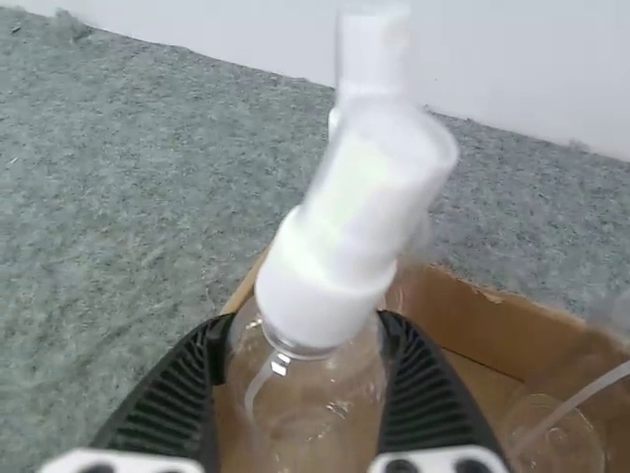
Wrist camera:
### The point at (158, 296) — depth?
22.2 centimeters.

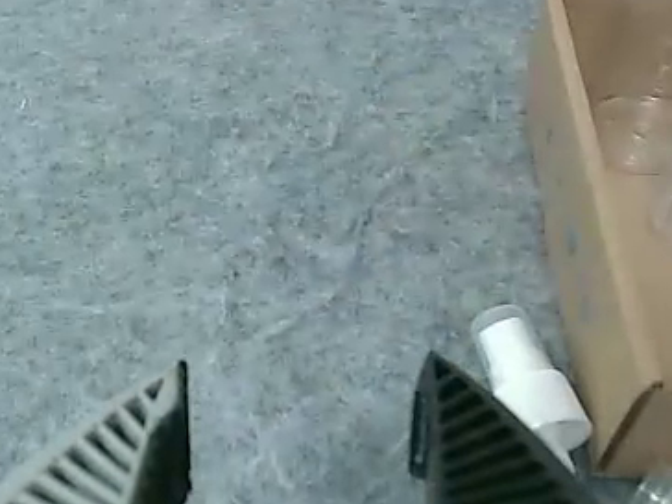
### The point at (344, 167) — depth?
30.9 centimeters.

